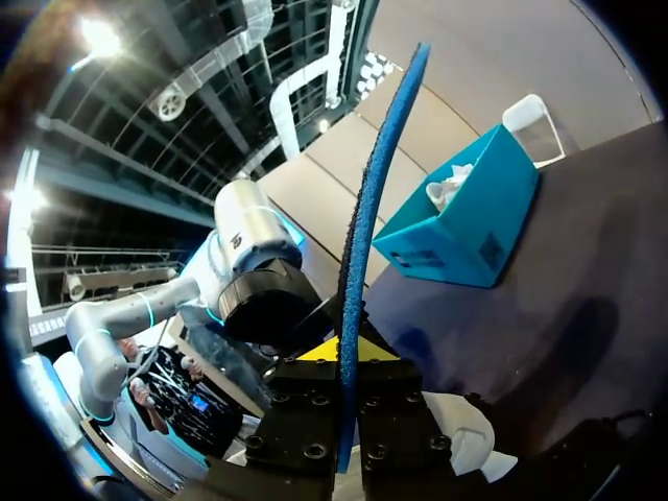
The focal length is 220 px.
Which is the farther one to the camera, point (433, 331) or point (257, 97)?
point (257, 97)

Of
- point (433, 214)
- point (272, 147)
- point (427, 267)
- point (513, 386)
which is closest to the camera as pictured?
point (513, 386)

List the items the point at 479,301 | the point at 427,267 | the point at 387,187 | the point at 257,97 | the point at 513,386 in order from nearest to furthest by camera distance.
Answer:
the point at 513,386, the point at 479,301, the point at 427,267, the point at 387,187, the point at 257,97

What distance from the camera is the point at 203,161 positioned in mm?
4242

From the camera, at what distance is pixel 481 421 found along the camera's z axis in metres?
0.098

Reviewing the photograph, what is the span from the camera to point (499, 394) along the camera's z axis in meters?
0.150

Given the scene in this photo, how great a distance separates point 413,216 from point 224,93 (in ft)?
16.176

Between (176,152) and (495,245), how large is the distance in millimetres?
5564

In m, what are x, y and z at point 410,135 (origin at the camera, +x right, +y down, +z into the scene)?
(0.690, -1.359, 2.126)

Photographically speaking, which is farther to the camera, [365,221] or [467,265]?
[467,265]

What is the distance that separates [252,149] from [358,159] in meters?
4.440

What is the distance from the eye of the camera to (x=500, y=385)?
156 mm

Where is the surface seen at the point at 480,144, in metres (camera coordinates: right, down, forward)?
(0.293, -0.250, 0.380)

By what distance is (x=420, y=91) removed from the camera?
6.031 ft

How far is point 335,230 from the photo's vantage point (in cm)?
199.2

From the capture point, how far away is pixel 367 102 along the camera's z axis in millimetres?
2071

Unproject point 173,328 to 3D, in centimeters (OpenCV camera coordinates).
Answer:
(-218.4, 89.4, 198.8)

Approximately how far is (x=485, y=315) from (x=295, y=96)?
6.078m

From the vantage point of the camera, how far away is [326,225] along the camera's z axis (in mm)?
1968

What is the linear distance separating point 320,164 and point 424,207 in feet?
5.836

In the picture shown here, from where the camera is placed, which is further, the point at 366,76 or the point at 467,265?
the point at 366,76

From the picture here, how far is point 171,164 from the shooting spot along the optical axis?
11.299 feet

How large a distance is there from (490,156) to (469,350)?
0.301 metres
